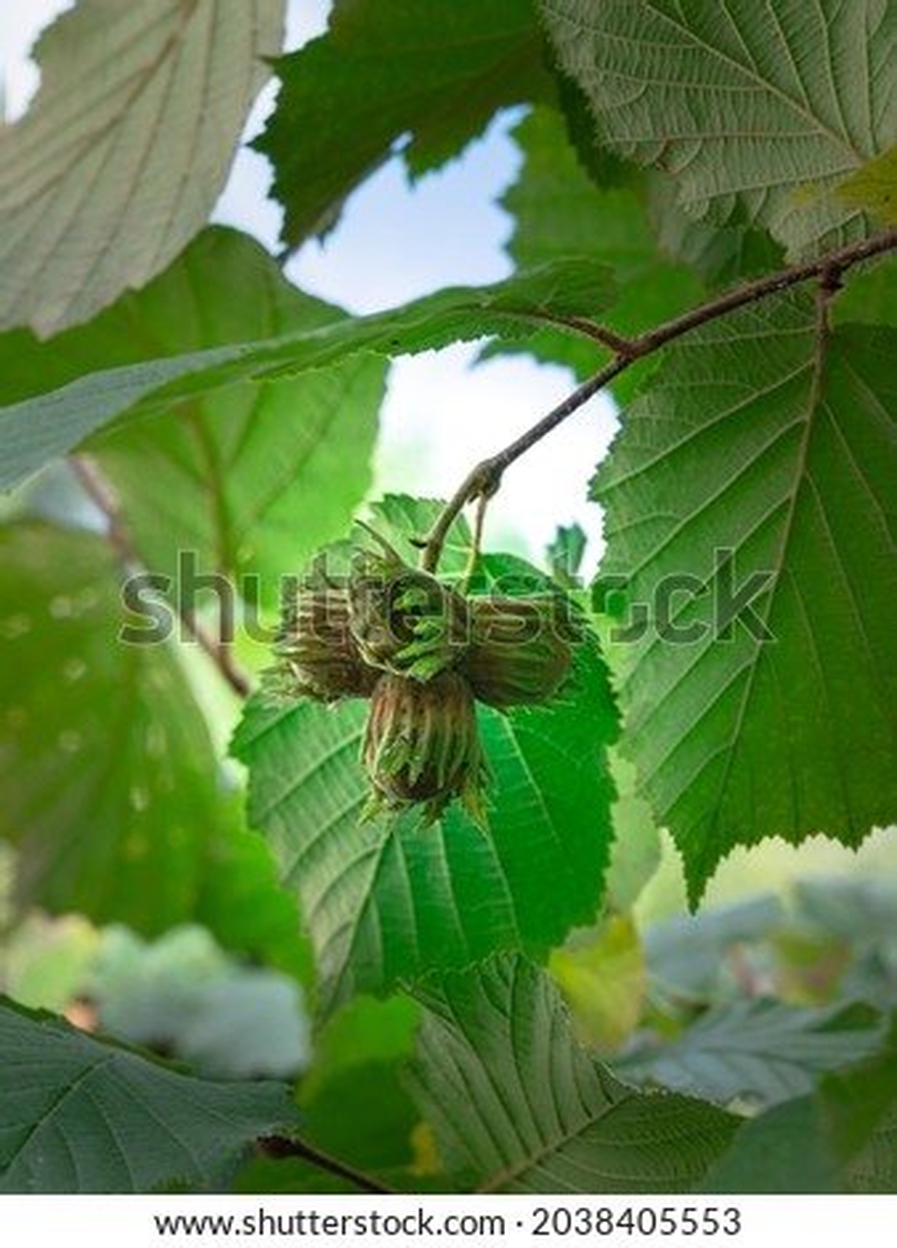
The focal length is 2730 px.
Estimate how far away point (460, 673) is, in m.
0.502
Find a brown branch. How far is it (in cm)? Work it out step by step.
Location: (131, 556)
Edges: (72, 455), (248, 694)
Size in the image = √((248 - 72)² + (694 - 455)²) = 297 px
Physical size ≈ 8.3 cm
Distance = focal length × physical size / size in the image = 2730 × 8.3 / 297 = 76.3 cm
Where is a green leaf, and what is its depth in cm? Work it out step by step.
Location: (447, 861)
Edges: (277, 861), (611, 792)
Size in the image = √((611 - 277)² + (861 - 792)²) = 341 px
Physical size ≈ 7.0 cm
Distance = focal length × physical size / size in the image = 2730 × 7.0 / 341 = 56.0 cm
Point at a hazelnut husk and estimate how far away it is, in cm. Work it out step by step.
Location: (423, 747)
Edges: (407, 678), (439, 816)
Size in the image = √((439 - 407)² + (816 - 678)²) = 142 px
Physical size ≈ 2.6 cm
Distance = focal length × physical size / size in the image = 2730 × 2.6 / 142 = 50.0 cm
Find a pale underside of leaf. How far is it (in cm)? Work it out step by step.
Location: (545, 1097)
Edges: (423, 1026), (693, 1182)
Size in the image = √((693 - 423)² + (1182 - 1026)²) = 312 px
Physical size ≈ 5.8 cm
Distance = focal length × physical size / size in the image = 2730 × 5.8 / 312 = 50.8 cm
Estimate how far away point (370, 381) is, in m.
0.655
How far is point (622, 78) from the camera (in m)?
0.495
